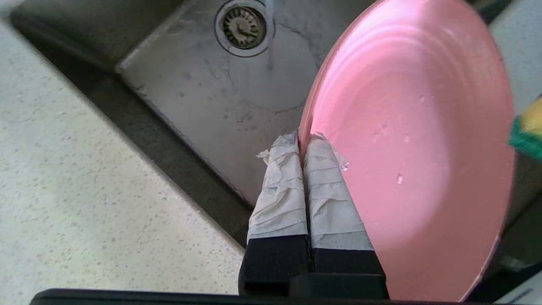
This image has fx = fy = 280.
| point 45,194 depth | 11.7in |
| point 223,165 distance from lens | 21.7in |
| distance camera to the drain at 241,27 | 22.7in |
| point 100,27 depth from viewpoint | 17.0in |
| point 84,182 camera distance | 11.8in |
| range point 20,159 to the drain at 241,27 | 17.6in |
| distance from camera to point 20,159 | 11.7in |
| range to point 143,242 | 12.0in |
